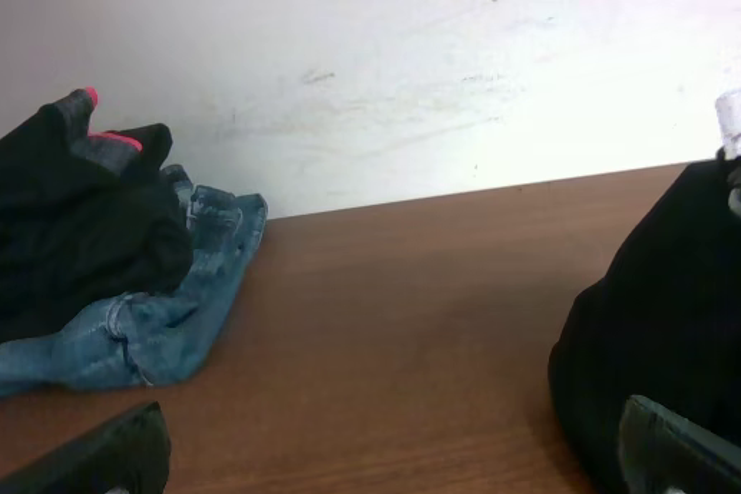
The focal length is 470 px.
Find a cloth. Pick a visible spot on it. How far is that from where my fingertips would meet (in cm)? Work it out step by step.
Where the fingertips would meet: pixel (392, 423), depth ~ 9.5 cm
Cloth: pixel (62, 235), depth ~ 35.4 cm
Forward = object depth - fingertip depth = 35.4 - 9.5 = 25.9 cm
Right of the fingertips ~ -25.6 cm
Down from the fingertips ~ -5.1 cm
Straight-line distance = sqrt(forward**2 + right**2 + down**2) = sqrt(25.9**2 + (-25.6)**2 + (-5.1)**2) = 36.8 cm
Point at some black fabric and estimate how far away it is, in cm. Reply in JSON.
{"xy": [700, 331], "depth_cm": 25.4}
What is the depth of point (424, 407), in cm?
32.3
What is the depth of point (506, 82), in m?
0.571
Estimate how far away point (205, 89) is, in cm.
54.9
